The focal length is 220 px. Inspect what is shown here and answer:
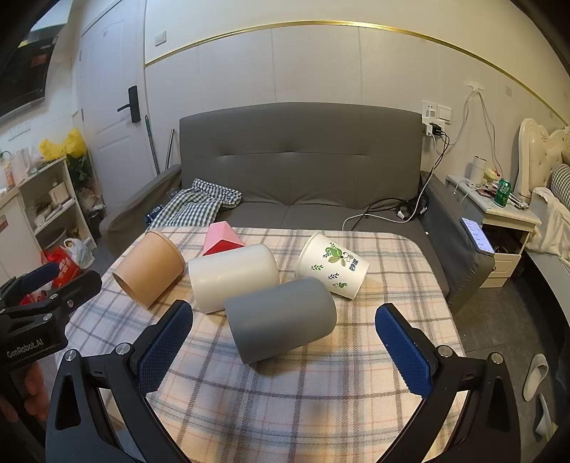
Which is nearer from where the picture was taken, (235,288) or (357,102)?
(235,288)

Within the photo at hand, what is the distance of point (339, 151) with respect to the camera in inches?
33.05

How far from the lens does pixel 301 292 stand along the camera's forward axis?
20.6cm

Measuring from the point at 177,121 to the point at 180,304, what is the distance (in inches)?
49.76

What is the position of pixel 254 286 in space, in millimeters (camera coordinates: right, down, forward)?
(-34, 54, 247)

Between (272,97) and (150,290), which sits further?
(272,97)

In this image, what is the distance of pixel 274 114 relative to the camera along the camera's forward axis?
2.729 feet

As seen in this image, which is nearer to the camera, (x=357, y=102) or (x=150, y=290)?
(x=150, y=290)

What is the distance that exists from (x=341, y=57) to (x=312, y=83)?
189 mm

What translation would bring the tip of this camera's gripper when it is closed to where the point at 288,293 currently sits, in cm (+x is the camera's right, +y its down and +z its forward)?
(0.2, 1.6, 7.6)

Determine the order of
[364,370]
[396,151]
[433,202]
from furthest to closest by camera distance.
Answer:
[396,151], [433,202], [364,370]

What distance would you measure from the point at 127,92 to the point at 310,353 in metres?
1.657

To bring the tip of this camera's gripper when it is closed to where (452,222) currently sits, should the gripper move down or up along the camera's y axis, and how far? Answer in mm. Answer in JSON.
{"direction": "up", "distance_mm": 89}

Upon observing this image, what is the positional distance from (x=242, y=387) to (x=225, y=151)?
3.187 ft

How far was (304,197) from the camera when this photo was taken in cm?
95.3

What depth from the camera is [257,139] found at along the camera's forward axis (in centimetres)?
89.2

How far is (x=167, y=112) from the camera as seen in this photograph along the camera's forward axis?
3.194 ft

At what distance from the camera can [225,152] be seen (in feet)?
3.104

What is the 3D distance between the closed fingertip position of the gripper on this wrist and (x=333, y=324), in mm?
99

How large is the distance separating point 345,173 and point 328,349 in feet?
2.600

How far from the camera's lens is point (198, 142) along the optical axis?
3.113 feet

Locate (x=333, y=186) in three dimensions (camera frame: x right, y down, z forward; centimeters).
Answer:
(21.0, -22.4, 90.5)

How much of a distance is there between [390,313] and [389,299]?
206mm

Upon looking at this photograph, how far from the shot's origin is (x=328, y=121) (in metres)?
0.798

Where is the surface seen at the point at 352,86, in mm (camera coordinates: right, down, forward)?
(301, -674, 768)

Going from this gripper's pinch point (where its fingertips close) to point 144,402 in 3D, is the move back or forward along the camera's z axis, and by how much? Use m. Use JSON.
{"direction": "back", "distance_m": 0.089}

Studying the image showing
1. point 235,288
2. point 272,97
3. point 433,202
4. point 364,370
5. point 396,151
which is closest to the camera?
point 364,370
